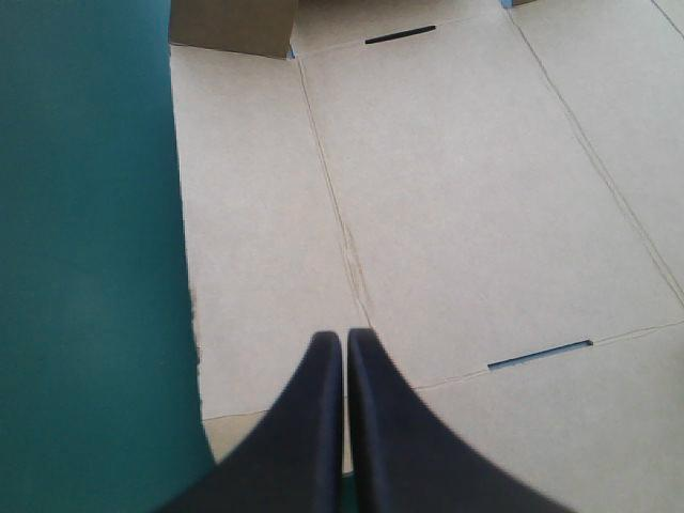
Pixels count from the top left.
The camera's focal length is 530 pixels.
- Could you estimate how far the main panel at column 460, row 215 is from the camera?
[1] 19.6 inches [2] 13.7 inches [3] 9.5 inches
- 2
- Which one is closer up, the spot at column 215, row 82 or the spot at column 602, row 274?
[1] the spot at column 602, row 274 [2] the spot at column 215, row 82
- 1
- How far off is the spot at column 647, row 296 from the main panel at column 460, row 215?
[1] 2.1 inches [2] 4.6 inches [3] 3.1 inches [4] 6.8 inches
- 2
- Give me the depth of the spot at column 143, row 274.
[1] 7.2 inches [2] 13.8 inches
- 2
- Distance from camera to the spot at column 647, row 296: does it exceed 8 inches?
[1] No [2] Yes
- 2
